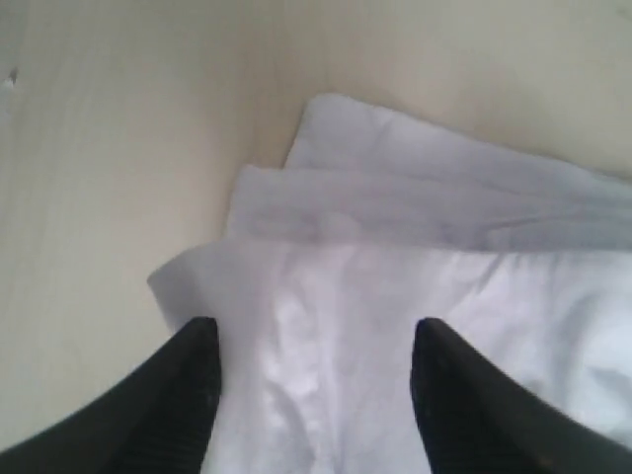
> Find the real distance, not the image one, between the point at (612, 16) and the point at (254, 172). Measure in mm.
Around 201 mm, point to point.
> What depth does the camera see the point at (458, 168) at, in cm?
22.1 cm.
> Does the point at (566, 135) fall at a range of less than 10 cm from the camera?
no
